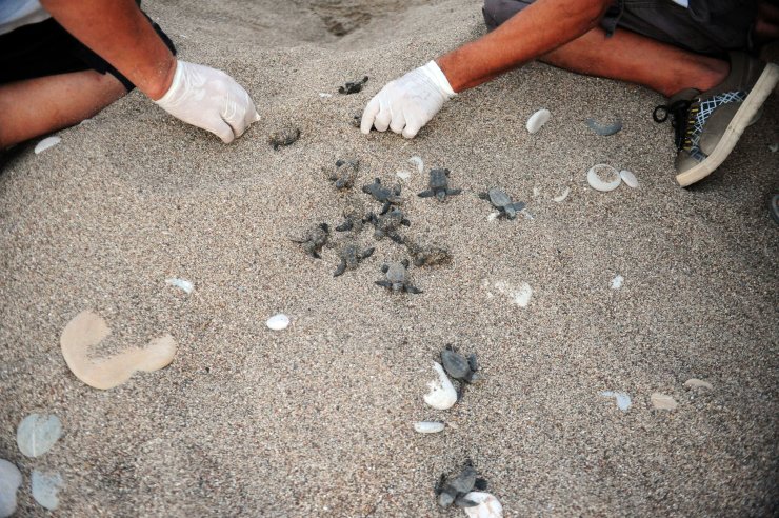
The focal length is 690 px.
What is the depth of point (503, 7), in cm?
116.0
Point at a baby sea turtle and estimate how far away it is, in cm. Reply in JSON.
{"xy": [459, 487], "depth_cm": 73.9}
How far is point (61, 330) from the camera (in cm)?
85.0
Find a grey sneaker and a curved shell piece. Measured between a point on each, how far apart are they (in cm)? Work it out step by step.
Grey sneaker: at (717, 116), depth ≈ 105.2 cm
Curved shell piece: at (113, 364), depth ≈ 81.8 cm
Offset in the image plane ≈ 89.7 cm
Depth offset = 105.2 − 81.8 = 23.4 cm
Straight-line distance = √(offset in the image plane² + depth offset²) = √(89.7² + 23.4²) = 92.7 cm
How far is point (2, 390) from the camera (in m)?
0.80
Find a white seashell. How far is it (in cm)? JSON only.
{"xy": [440, 391], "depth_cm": 80.3}
